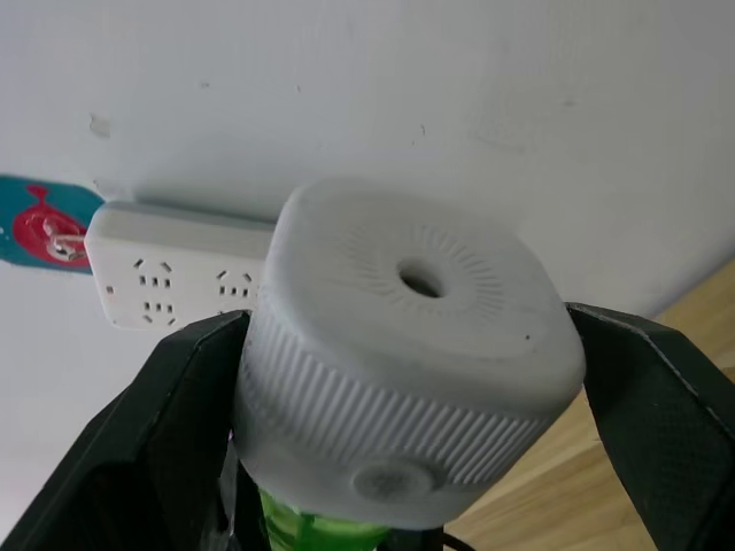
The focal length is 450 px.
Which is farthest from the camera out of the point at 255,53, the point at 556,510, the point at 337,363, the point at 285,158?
the point at 556,510

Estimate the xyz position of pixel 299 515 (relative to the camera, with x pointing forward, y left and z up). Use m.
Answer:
(0.095, 0.015, -0.052)

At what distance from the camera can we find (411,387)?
0.211 feet

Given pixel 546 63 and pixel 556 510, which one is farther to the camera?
pixel 556 510

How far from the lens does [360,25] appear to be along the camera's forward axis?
16.7cm

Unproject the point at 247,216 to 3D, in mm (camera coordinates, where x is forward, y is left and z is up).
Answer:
(234, 63, 29)

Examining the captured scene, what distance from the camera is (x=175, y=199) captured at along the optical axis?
22.4 centimetres

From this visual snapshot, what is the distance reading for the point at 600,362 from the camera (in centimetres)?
8.6

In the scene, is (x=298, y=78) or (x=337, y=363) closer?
(x=337, y=363)

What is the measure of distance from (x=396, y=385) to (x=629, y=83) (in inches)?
7.60

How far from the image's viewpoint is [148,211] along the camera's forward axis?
214 millimetres

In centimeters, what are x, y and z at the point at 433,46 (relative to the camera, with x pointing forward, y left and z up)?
(17.4, -2.6, 8.9)

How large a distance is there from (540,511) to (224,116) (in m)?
0.408

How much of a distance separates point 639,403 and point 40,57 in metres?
0.224

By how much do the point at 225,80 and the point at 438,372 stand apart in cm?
16.3

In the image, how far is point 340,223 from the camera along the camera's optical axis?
0.085m

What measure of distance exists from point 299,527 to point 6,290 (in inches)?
10.54

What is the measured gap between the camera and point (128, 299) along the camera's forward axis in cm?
23.5

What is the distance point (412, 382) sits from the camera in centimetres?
6.4

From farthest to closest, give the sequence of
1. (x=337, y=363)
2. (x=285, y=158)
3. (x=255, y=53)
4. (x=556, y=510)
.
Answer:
(x=556, y=510), (x=285, y=158), (x=255, y=53), (x=337, y=363)

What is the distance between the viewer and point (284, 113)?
0.192 meters

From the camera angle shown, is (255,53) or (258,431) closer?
(258,431)
